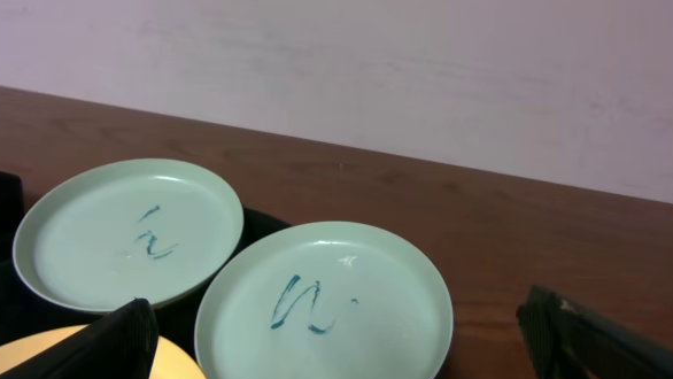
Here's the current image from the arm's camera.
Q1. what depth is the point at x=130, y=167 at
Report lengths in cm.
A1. 39.2 cm

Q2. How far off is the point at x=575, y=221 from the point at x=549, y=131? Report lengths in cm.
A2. 14.7 cm

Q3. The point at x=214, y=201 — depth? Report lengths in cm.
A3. 38.7 cm

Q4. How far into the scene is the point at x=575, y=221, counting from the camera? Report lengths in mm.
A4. 519 mm

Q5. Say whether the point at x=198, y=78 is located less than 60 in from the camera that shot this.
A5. yes

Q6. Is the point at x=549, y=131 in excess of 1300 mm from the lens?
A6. no

